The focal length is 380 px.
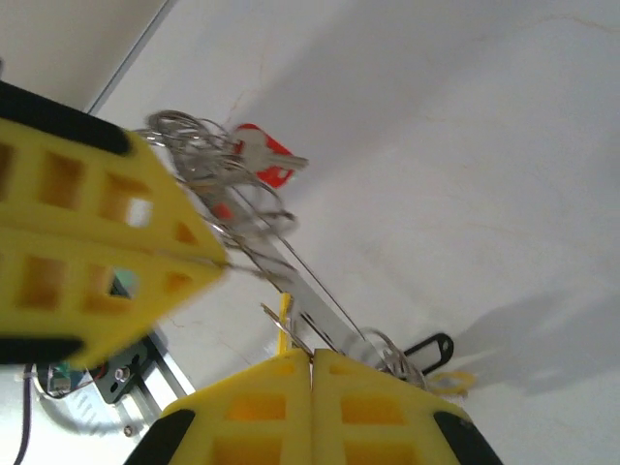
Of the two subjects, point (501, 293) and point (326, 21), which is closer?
point (501, 293)

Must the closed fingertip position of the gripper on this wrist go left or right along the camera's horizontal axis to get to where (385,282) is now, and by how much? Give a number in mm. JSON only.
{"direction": "right", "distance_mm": 56}

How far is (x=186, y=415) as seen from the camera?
2.47 inches

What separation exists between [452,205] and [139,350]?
304 millimetres

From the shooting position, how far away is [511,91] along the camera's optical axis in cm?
27.9

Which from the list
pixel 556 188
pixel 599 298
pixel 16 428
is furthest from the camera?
pixel 16 428

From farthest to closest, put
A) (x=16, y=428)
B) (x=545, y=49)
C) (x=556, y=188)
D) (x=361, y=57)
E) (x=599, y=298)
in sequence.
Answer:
(x=16, y=428), (x=361, y=57), (x=545, y=49), (x=556, y=188), (x=599, y=298)

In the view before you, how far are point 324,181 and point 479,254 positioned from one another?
136mm

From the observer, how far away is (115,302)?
0.082 meters

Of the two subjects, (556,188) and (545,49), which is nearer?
(556,188)

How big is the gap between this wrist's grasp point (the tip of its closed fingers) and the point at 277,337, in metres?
0.223

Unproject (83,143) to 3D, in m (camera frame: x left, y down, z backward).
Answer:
(0.045, -0.018, -0.075)

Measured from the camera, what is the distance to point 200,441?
56 millimetres

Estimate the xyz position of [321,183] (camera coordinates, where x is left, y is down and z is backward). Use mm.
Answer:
(-11, -42, -327)

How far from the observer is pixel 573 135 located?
25.5 centimetres

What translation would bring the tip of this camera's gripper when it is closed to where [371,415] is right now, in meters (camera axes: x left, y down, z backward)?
(-0.011, 0.001, 0.021)

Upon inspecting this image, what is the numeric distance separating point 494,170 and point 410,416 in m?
0.250

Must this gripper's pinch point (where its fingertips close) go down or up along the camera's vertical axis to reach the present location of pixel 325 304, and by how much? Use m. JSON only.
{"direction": "down", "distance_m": 0.023}

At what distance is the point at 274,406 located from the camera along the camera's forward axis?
2.83 inches

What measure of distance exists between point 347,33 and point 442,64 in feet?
0.327

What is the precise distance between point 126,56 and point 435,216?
1.507 ft

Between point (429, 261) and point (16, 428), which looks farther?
point (16, 428)

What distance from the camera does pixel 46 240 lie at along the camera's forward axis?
0.071m

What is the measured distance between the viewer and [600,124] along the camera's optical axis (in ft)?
0.820

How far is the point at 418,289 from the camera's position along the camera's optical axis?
27.2 centimetres

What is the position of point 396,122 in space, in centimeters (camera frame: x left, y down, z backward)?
(-7.3, -9.0, -31.1)
